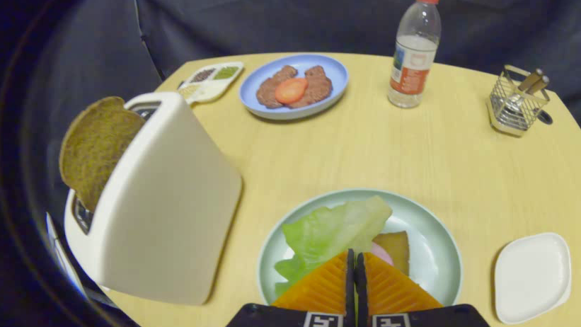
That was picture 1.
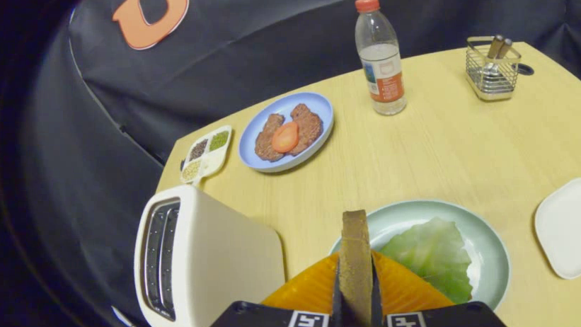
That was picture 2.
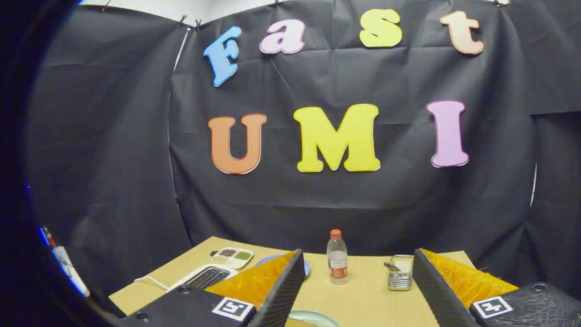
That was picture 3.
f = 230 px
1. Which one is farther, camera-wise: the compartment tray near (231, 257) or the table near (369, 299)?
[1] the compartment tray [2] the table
[1]
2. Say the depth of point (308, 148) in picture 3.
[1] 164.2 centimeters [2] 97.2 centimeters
[2]
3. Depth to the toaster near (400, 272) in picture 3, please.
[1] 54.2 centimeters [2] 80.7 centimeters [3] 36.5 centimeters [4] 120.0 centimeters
[1]
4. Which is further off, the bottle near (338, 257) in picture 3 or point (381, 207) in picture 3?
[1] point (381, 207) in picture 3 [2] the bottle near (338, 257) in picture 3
[1]
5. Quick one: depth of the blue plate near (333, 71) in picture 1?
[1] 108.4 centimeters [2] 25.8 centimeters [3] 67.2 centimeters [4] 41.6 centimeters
[4]
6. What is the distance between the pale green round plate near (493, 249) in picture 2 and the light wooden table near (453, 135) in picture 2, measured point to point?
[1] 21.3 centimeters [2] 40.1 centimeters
[1]
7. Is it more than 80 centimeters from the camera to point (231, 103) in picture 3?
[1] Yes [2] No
[1]
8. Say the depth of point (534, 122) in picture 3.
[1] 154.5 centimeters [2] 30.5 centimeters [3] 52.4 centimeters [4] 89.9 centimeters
[3]
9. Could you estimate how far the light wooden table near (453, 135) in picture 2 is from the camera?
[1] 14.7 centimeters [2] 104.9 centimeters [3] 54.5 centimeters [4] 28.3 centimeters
[4]
